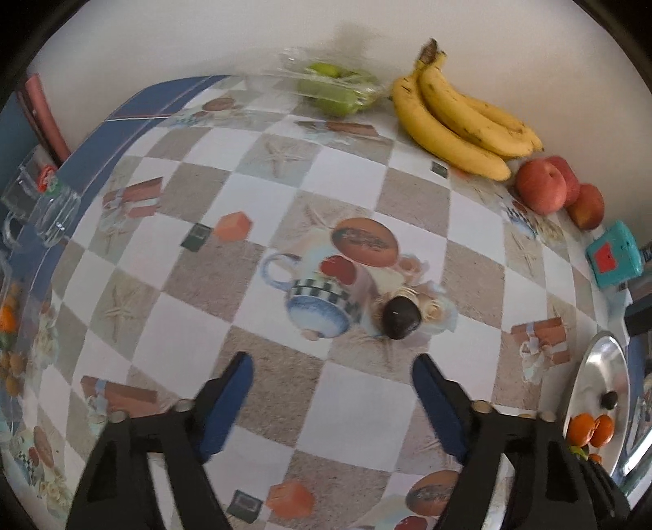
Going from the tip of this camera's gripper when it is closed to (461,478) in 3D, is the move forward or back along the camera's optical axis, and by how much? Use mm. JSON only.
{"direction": "back", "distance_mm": 89}

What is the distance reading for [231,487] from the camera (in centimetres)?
11.3

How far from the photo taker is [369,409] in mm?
143

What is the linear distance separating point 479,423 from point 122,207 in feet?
1.030

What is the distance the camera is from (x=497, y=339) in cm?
16.6

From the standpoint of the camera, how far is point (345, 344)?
0.518ft

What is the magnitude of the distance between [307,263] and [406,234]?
0.270ft

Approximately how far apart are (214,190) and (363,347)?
179 millimetres

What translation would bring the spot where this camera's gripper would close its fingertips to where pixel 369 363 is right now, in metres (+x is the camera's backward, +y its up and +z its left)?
(-0.024, -0.014, -0.026)

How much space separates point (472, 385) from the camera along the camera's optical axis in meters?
0.153

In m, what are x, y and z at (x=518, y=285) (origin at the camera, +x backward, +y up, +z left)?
(-0.185, 0.002, -0.174)

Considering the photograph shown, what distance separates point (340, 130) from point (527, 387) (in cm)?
31.5

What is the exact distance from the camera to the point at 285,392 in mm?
143

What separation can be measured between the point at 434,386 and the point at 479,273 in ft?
0.464

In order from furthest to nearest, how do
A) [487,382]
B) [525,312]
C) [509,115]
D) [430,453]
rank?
1. [509,115]
2. [525,312]
3. [487,382]
4. [430,453]

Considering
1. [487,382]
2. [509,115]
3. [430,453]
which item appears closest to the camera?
[430,453]

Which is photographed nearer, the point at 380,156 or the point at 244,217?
the point at 244,217

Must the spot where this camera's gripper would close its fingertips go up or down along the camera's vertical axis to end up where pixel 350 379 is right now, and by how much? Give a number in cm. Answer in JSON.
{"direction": "down", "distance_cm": 2.4}

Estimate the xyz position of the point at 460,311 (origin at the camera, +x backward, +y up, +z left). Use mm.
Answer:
(-172, -18, -99)

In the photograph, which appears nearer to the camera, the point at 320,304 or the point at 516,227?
the point at 320,304

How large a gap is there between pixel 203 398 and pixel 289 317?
3.82 inches

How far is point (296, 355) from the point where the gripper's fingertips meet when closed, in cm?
3.2

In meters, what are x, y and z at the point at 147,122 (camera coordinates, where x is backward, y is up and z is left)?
(-0.244, 0.254, 0.282)

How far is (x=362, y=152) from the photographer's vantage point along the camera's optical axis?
0.727ft

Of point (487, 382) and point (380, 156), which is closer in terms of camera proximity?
point (487, 382)

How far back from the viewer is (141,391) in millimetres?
129

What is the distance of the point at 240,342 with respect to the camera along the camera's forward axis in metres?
0.152
